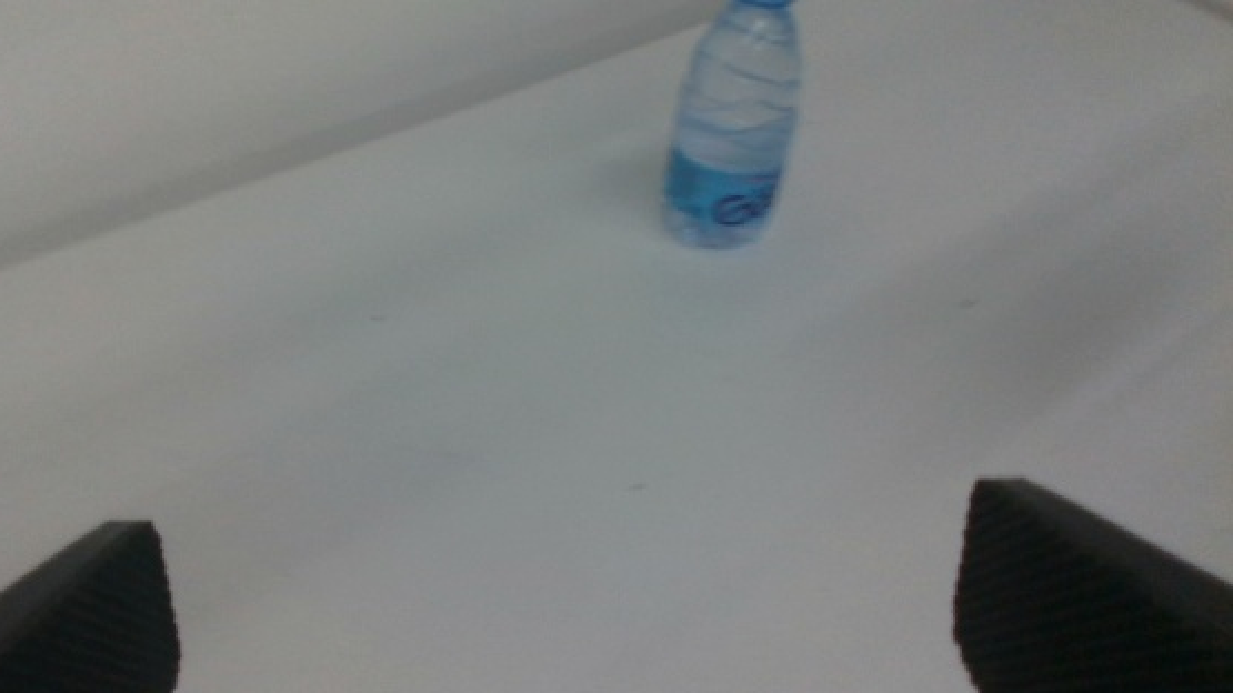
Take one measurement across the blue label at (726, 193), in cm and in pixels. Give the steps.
Physical size ≈ 5.8 cm
Opposite edges: (668, 182), (771, 202)
Size in the image = sqrt((771 - 668)^2 + (202 - 182)^2) = 105 px
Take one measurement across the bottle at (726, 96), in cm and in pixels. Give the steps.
Physical size ≈ 6.0 cm
Opposite edges: (683, 88), (797, 111)
Size in the image = sqrt((797 - 683)^2 + (111 - 88)^2) = 116 px
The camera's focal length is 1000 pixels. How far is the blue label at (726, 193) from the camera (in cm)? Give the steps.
Distance from the camera = focal length * physical size / size in the image = 1000 * 5.8 / 105 = 55.2 cm
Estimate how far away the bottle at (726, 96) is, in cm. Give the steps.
Distance from the camera = focal length * physical size / size in the image = 1000 * 6.0 / 116 = 51.7 cm
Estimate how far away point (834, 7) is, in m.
0.76
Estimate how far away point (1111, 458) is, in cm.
49.9
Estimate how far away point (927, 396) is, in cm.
52.2
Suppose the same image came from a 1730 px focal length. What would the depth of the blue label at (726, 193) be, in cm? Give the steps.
Distance from the camera = focal length * physical size / size in the image = 1730 * 5.8 / 105 = 95.6 cm
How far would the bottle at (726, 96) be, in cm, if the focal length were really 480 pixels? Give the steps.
Distance from the camera = focal length * physical size / size in the image = 480 * 6.0 / 116 = 24.8 cm
